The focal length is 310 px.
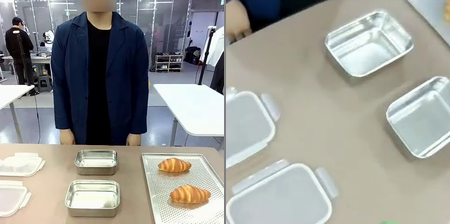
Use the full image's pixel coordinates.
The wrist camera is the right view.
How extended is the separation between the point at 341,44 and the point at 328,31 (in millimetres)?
53

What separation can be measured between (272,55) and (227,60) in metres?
0.104

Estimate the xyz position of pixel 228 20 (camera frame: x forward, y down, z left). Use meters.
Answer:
(0.706, -0.227, 0.258)

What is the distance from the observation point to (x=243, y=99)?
25.36 inches

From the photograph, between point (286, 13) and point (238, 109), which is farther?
point (286, 13)

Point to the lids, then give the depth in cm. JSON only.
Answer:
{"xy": [278, 206], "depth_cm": 57.2}

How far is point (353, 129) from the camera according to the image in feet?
2.153

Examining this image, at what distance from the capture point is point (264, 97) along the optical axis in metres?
0.653

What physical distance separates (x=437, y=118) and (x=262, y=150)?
0.389 m

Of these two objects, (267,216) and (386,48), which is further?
(386,48)

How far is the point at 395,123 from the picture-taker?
66.7 centimetres

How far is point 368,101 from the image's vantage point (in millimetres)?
686

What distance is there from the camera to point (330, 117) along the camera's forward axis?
2.165 feet

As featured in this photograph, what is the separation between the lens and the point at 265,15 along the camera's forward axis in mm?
793

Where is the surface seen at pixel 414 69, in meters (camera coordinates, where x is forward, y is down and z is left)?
(0.739, -0.103, -0.186)

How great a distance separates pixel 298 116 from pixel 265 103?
0.246 ft

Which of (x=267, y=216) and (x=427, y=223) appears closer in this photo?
(x=267, y=216)

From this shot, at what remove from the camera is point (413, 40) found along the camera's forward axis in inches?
30.36
